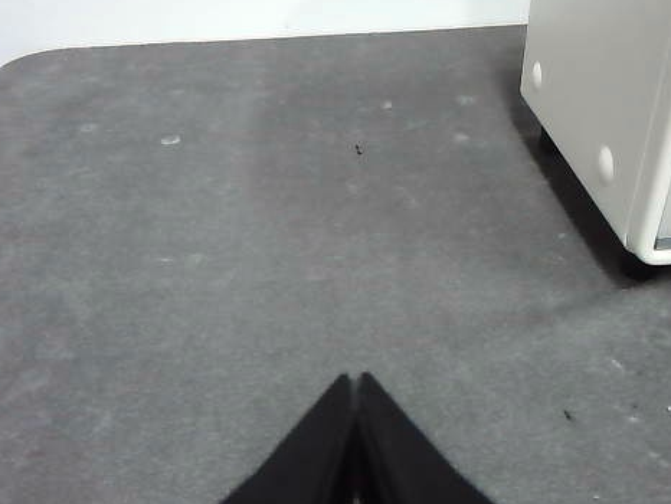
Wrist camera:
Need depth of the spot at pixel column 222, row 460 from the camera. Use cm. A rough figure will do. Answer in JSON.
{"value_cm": 26}

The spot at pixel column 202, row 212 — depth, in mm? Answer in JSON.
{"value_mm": 407}

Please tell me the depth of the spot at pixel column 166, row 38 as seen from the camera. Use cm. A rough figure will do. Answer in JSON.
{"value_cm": 68}

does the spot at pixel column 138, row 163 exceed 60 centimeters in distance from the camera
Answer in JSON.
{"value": false}

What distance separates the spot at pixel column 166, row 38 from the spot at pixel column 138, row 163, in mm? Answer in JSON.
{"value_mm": 269}

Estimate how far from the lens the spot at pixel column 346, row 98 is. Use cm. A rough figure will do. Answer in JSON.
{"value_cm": 55}

